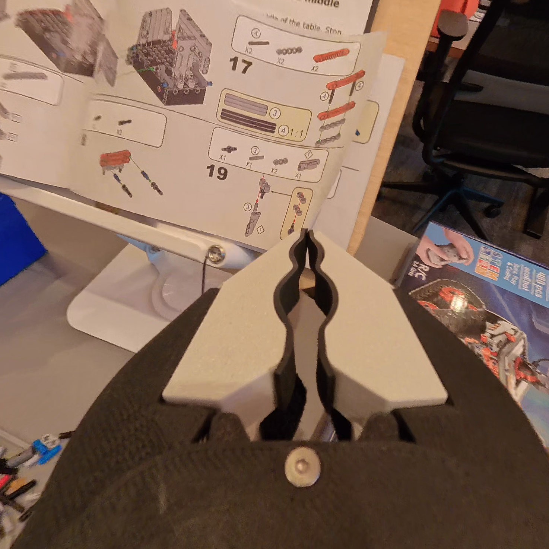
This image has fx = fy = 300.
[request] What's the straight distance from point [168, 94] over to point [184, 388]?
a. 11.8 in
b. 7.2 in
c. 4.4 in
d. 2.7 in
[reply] b. 7.2 in
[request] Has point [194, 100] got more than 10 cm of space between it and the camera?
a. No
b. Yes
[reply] b. Yes
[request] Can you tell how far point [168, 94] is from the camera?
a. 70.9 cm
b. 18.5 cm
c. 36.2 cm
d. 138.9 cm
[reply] b. 18.5 cm
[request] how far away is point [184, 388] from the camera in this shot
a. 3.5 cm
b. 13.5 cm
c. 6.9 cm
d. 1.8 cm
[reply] c. 6.9 cm
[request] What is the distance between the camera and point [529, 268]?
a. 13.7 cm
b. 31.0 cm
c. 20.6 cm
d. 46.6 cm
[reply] b. 31.0 cm
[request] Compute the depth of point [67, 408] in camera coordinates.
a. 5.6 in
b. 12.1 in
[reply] b. 12.1 in
